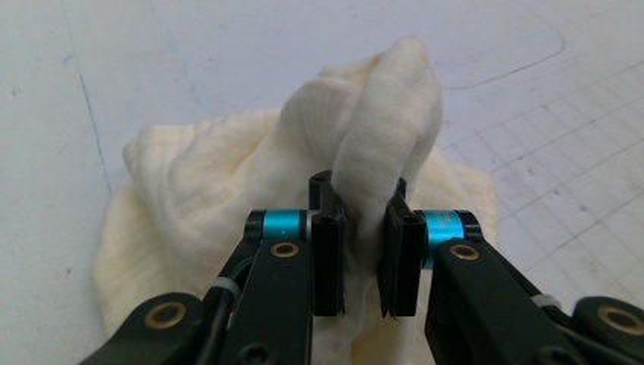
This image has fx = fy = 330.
Operator: Depth reading at the cloth at 196,189?
Robot: 13.0cm
Operator: Depth reading at pixel 600,256?
Robot: 15.7cm
Operator: Depth reading at pixel 533,26?
Robot: 26.5cm
Operator: Depth reading at pixel 107,283?
Robot: 12.5cm
Operator: Depth reading at pixel 477,70?
Robot: 22.6cm
Operator: Depth reading at pixel 252,126?
Robot: 16.1cm
